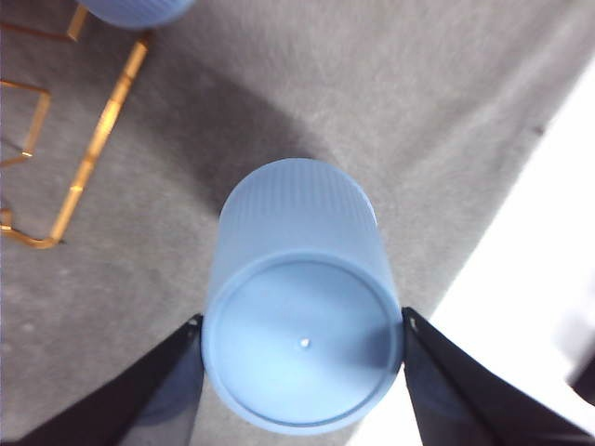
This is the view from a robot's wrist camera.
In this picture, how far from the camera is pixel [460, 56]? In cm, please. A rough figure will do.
28 centimeters
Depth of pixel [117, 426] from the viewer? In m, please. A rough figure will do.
0.07 meters
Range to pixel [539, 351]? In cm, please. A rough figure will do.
32 centimeters
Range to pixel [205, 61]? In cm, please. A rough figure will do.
27 centimeters
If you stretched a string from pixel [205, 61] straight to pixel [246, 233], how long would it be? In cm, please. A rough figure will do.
18 centimeters
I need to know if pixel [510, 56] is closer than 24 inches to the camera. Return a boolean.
true
